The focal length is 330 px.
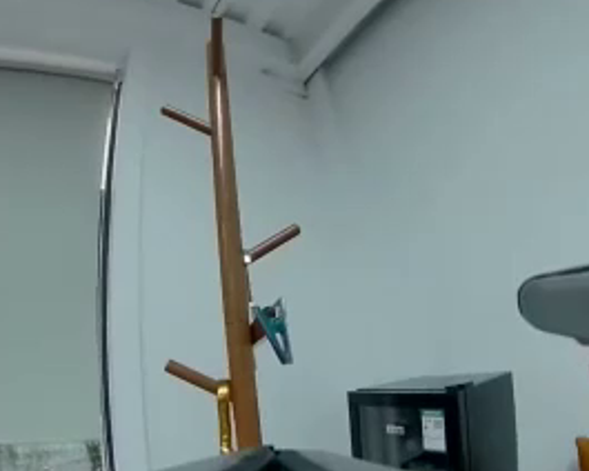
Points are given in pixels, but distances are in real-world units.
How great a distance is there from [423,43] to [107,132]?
147.2 cm

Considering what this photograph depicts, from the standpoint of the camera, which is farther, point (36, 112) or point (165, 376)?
point (36, 112)

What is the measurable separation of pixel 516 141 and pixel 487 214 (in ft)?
0.899

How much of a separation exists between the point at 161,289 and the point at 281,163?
875 mm

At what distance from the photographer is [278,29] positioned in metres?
1.820

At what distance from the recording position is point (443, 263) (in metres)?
1.234

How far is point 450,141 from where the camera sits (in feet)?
4.177

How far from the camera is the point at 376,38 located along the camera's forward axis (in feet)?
5.351

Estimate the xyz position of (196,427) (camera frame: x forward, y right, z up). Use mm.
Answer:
(1001, -332, -660)

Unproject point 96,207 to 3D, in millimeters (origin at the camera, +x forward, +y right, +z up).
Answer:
(1271, -821, 136)

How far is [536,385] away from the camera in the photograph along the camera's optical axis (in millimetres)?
882

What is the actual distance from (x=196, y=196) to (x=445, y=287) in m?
1.031

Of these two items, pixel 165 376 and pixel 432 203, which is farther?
pixel 432 203

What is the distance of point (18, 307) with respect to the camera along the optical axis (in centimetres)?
98.1

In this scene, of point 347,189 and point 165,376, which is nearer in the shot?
point 165,376

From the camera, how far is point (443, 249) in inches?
48.97

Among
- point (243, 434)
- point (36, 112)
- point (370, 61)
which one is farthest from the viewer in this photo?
point (370, 61)

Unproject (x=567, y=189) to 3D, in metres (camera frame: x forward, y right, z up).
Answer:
(0.914, 0.852, 0.165)

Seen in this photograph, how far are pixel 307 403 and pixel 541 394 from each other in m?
0.874

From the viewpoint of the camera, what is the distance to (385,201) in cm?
149.7

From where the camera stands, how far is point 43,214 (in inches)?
44.72

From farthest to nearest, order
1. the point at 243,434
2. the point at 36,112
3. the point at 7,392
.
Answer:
1. the point at 36,112
2. the point at 7,392
3. the point at 243,434

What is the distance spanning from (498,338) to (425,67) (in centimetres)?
113.8
